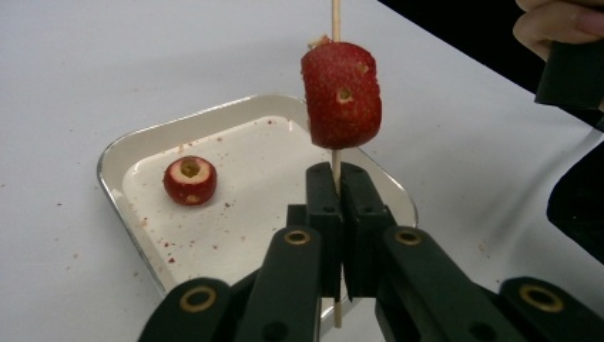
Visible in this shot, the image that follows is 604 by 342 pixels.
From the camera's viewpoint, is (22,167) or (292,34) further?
(292,34)

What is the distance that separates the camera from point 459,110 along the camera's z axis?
33.0 centimetres

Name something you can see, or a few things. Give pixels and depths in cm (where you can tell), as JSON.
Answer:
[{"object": "tray", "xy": [117, 153], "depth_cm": 17.9}, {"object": "thin wooden skewer", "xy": [335, 164]}]

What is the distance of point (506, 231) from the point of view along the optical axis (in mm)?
224

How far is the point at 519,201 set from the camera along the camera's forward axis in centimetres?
25.0

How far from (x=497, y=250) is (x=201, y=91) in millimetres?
253

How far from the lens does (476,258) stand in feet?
0.663

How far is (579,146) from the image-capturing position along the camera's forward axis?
13.01 inches

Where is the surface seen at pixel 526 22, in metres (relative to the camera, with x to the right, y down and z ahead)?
(0.107, -0.071, 0.146)

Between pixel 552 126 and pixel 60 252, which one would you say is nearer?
pixel 60 252

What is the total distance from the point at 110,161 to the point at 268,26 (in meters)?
0.265

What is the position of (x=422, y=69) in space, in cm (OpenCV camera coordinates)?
(14.8, -12.6, 38.0)

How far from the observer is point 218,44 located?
0.313 m

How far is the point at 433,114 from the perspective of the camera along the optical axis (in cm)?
31.4

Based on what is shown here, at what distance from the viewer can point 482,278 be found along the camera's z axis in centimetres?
19.3

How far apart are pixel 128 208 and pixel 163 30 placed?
219 millimetres

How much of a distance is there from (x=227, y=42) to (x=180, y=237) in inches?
9.08

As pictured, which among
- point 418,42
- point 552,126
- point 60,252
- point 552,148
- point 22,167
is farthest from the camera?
point 418,42
